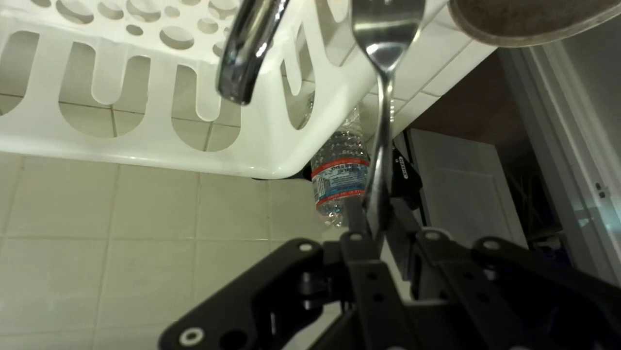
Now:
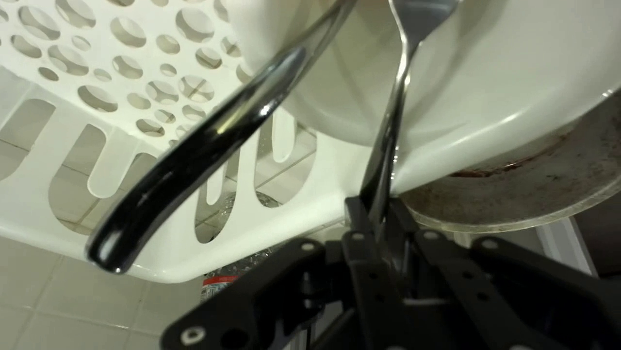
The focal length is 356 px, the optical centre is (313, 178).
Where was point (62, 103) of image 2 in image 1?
[153, 53]
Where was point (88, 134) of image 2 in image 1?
[180, 78]
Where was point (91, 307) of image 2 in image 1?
[234, 229]
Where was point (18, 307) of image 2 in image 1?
[184, 238]
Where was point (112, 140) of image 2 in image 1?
[200, 73]
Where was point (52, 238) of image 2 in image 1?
[188, 159]
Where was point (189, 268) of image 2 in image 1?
[298, 155]
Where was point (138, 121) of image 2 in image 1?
[213, 48]
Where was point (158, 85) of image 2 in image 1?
[218, 4]
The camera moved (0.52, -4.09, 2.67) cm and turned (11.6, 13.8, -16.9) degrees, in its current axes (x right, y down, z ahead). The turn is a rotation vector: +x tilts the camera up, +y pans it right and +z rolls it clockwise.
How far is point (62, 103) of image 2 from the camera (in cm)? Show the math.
In image 1: (153, 53)
Lens distortion: small
Corrected for the turn = (153, 53) rotated by (-11.6, -13.8, 16.9) degrees = (90, 62)
Shift in y = 62 - 103 = -41 px
Pixels from centre = 62 - 178 = -116 px
Depth = (focal length × move down - pixels from centre × move ahead) / shift = (356 × (-4.09) - (-116) × 2.67) / (-41) = (-1456.04 - (-309.72)) / (-41) = -1146.32 / (-41) = 28.0 cm
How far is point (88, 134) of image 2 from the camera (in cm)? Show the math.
In image 1: (180, 78)
Lens distortion: small
Corrected for the turn = (180, 78) rotated by (-11.6, -13.8, 16.9) degrees = (110, 96)
Shift in y = 96 - 134 = -38 px
Pixels from centre = 96 - 178 = -82 px
Depth = (focal length × move down - pixels from centre × move ahead) / shift = (356 × (-4.09) - (-82) × 2.67) / (-38) = (-1456.04 - (-218.94)) / (-38) = -1237.1 / (-38) = 32.6 cm
